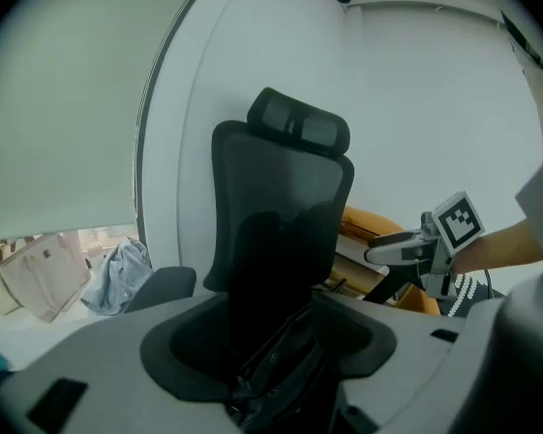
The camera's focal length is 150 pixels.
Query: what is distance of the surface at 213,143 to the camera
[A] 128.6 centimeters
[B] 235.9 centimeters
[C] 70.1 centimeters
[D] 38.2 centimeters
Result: D
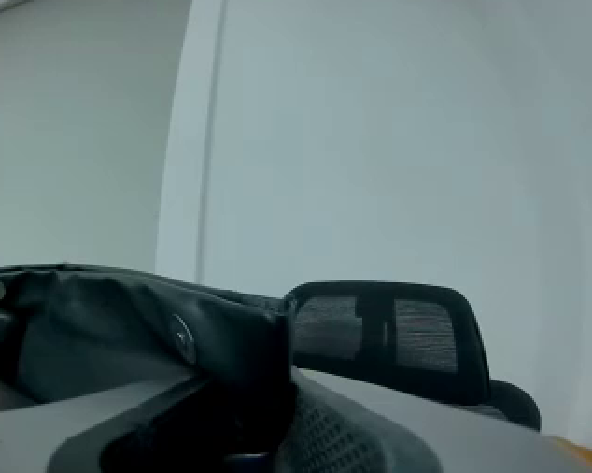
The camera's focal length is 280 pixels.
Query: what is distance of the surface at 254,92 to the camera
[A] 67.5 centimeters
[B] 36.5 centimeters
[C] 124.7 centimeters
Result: A
